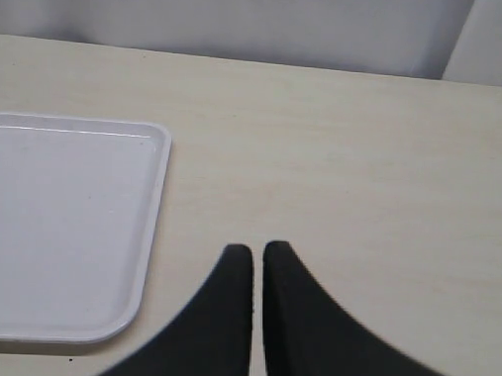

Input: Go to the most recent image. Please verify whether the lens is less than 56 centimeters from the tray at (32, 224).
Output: yes
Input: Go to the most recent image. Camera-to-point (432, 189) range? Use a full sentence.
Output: The camera is separated from point (432, 189) by 48.8 centimeters.
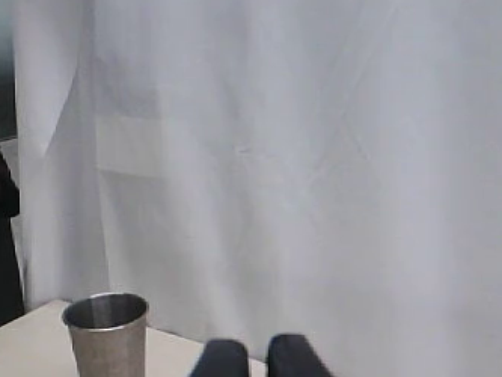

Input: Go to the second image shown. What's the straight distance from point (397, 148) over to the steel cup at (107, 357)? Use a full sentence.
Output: Between point (397, 148) and the steel cup at (107, 357), the distance is 36.6 centimeters.
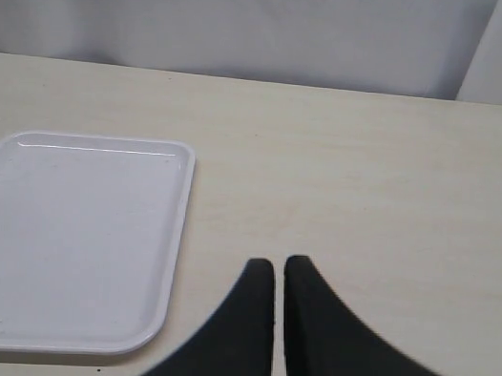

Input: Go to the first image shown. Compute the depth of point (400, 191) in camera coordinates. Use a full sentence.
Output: Point (400, 191) has a depth from the camera of 48.0 centimeters.
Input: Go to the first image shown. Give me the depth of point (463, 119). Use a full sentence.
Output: The camera sees point (463, 119) at a depth of 62.0 centimeters.
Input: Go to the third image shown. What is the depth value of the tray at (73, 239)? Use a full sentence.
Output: In camera coordinates, the tray at (73, 239) has a depth of 40.2 centimeters.
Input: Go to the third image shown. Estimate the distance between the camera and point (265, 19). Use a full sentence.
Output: The distance from the camera to point (265, 19) is 63.8 centimeters.
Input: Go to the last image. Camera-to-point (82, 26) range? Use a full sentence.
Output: In camera coordinates, point (82, 26) has a depth of 66.9 centimeters.
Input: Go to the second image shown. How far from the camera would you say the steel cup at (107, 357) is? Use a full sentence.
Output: The scene depth at the steel cup at (107, 357) is 76.5 centimeters.
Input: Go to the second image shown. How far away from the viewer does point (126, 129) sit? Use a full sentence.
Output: The camera sees point (126, 129) at a depth of 96.9 centimeters.
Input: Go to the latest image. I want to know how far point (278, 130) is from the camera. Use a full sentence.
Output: Point (278, 130) appears at a camera distance of 58.2 centimeters.
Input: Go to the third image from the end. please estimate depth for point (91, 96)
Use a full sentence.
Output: Point (91, 96) sits 56.4 centimeters from the camera.
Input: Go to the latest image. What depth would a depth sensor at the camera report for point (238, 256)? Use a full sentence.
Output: The scene depth at point (238, 256) is 39.8 centimeters.
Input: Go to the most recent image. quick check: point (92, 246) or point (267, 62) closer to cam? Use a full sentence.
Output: Of point (92, 246) and point (267, 62), the lower depth value goes to point (92, 246).
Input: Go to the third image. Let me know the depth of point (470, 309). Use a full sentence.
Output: Point (470, 309) is at a depth of 36.9 centimeters.
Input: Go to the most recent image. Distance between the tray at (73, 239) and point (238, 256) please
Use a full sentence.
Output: The straight-line distance between the tray at (73, 239) and point (238, 256) is 13.9 centimeters.
